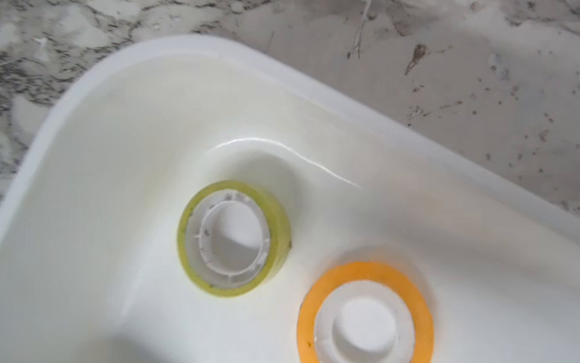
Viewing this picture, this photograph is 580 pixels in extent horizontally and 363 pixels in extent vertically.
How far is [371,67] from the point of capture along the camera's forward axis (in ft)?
0.541

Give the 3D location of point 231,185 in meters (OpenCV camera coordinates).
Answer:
(-0.022, 0.001, 0.159)

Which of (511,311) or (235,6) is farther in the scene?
(235,6)

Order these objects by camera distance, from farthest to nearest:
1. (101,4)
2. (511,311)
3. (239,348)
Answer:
(101,4), (239,348), (511,311)

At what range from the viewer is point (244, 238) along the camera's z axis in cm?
17.1

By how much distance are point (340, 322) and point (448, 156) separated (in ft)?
0.292

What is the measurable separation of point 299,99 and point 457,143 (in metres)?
0.082

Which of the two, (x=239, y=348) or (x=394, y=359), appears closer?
(x=394, y=359)

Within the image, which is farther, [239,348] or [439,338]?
[239,348]

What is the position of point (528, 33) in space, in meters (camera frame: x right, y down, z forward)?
(0.097, -0.056, 0.150)

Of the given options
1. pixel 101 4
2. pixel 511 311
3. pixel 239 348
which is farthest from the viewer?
pixel 101 4

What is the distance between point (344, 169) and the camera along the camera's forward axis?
16.1cm

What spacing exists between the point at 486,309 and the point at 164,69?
0.141m

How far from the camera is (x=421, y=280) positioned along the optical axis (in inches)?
6.02

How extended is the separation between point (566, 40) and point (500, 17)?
0.027m

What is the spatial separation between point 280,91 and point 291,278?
3.27 inches

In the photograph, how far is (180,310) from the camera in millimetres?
179

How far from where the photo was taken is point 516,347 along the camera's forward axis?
14.4 cm

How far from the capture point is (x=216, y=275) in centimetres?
16.2

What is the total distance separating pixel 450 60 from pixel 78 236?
0.157 m

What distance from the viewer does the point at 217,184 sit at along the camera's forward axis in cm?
16.1

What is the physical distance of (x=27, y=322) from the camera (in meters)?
0.149

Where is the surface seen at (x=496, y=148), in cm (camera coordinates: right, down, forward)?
(8.5, -1.3, 15.2)
